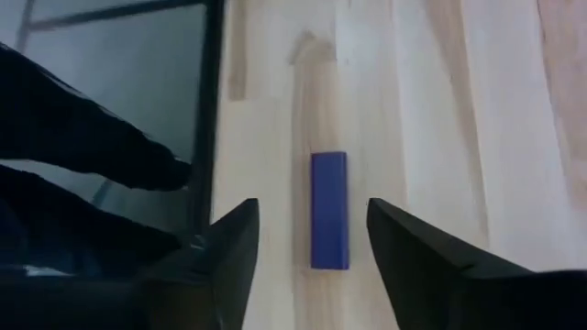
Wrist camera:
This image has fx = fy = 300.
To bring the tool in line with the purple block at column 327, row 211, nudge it right.
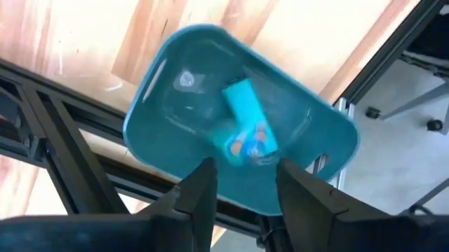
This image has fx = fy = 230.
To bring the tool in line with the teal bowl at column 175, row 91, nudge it left.
